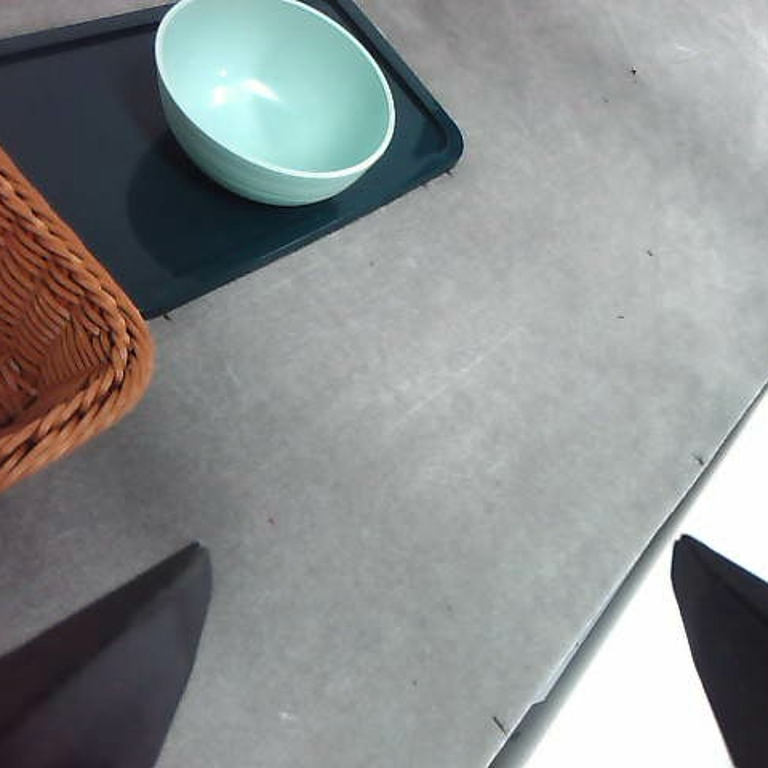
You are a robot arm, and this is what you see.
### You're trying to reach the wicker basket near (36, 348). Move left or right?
left

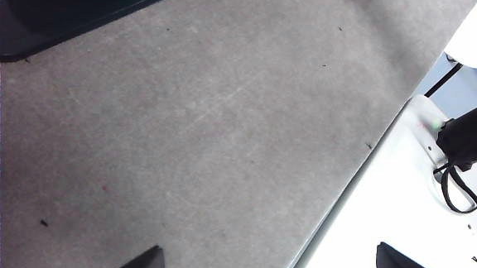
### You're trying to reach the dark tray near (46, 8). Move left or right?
left

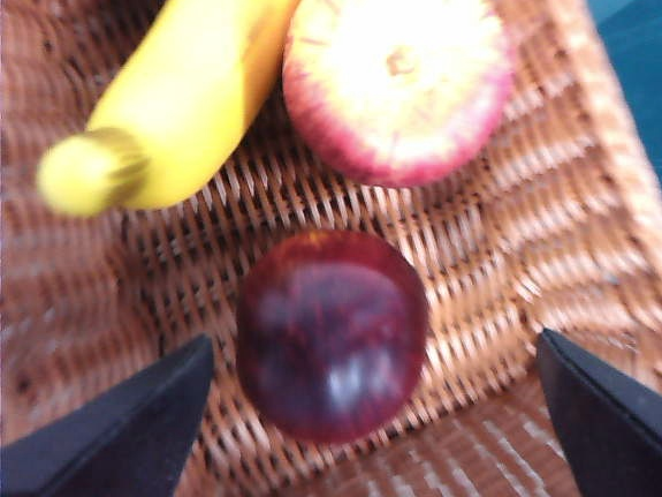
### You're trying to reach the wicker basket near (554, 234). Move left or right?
right

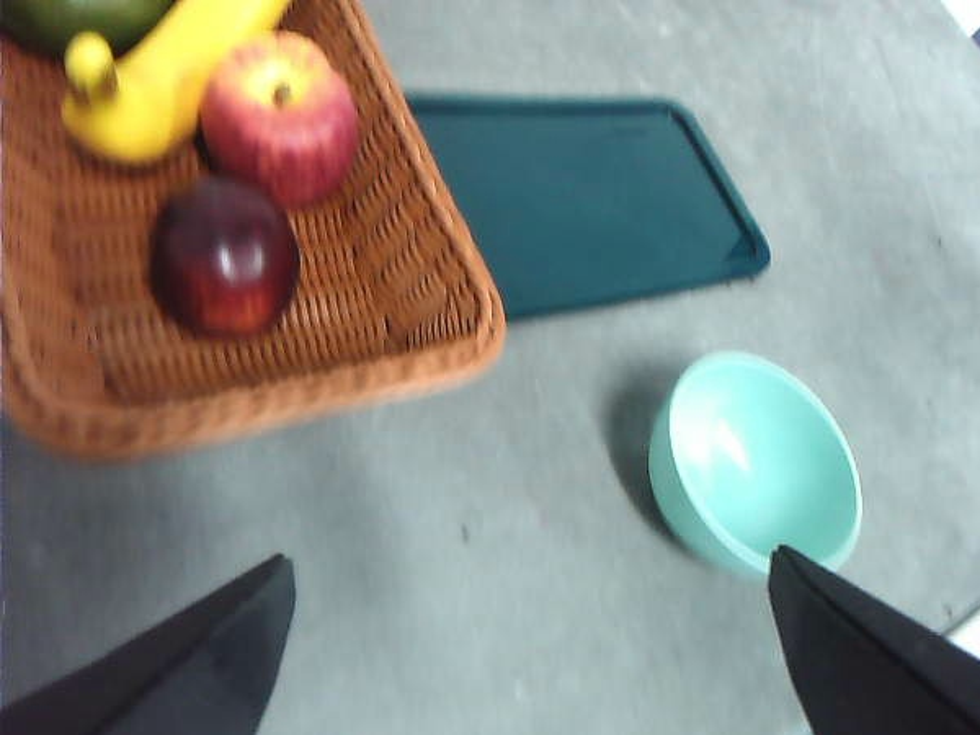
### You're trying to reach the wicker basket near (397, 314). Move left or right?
left

